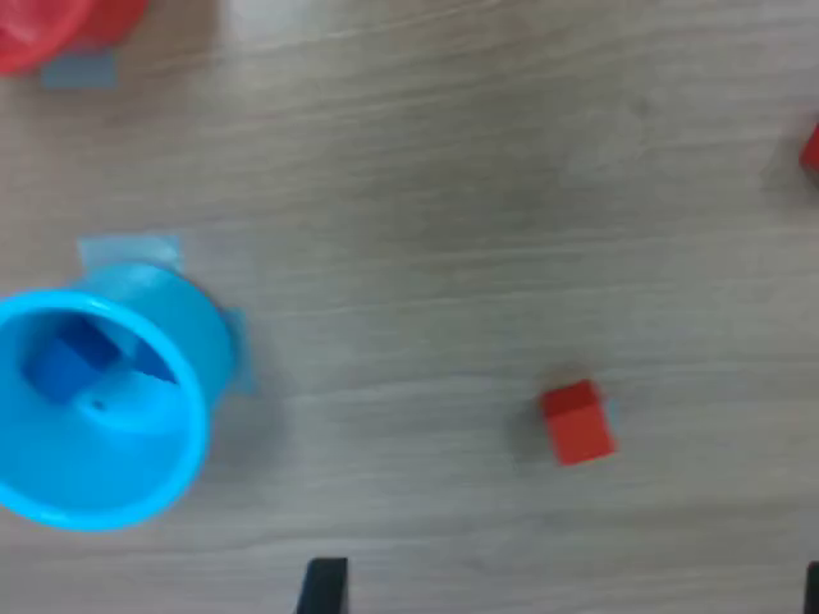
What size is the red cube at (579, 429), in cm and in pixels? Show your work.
Physical span ≈ 3.3 cm
Edge pixels: (566, 388), (589, 460)
Span in pixels = √((589 − 566)² + (460 − 388)²) = 76 px
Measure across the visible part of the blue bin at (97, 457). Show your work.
Physical span ≈ 10.8 cm
Edge pixels: (118, 265), (118, 527)
Span in pixels = 527 − 265 = 262 px
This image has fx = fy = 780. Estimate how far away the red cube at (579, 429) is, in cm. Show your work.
Distance from the camera = focal length × physical span ÷ span in pixels = 780 × 3.3 ÷ 76 = 33.9 cm
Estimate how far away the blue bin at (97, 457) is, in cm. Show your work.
Distance from the camera = focal length × physical span ÷ span in pixels = 780 × 10.8 ÷ 262 = 32.2 cm
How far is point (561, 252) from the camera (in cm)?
34.3
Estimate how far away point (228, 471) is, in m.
0.383
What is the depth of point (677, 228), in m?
0.338
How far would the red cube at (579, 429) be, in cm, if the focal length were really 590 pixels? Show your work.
Distance from the camera = focal length × physical span ÷ span in pixels = 590 × 3.3 ÷ 76 = 25.6 cm
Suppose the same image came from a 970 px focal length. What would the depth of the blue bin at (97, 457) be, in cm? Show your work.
Distance from the camera = focal length × physical span ÷ span in pixels = 970 × 10.8 ÷ 262 = 40.0 cm
